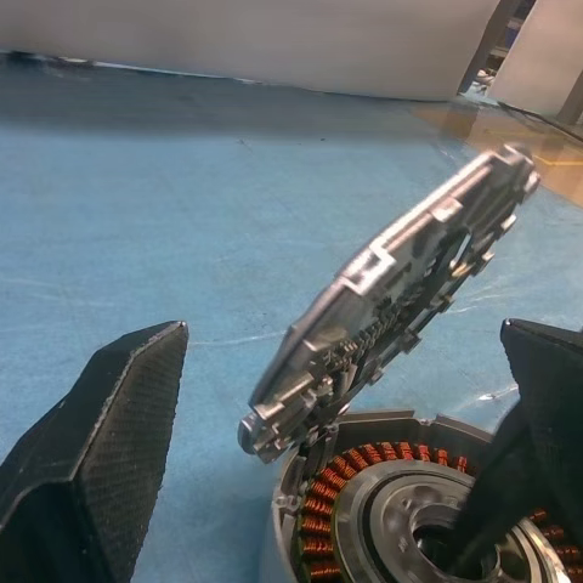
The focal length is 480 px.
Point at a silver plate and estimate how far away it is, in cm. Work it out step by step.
Location: (368, 318)
Endpoints: (250, 452), (519, 148)
Apparent size = √((519 - 250)² + (452 - 148)²) = 406 px
True size ≈ 9.6 cm
Distance from the camera = focal length · true size / apparent size = 480 · 9.6 / 406 = 11.3 cm
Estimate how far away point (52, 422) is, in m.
0.07
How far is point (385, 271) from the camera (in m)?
0.10
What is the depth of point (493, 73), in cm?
91.4
